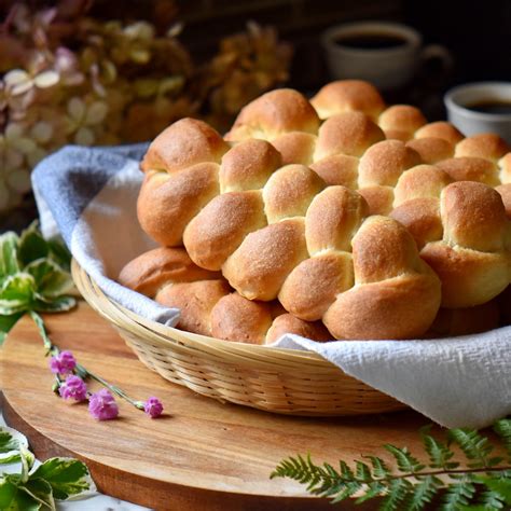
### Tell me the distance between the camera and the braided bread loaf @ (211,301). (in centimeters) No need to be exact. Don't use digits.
one hundred centimetres

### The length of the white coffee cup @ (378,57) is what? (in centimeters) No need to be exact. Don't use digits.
eleven centimetres

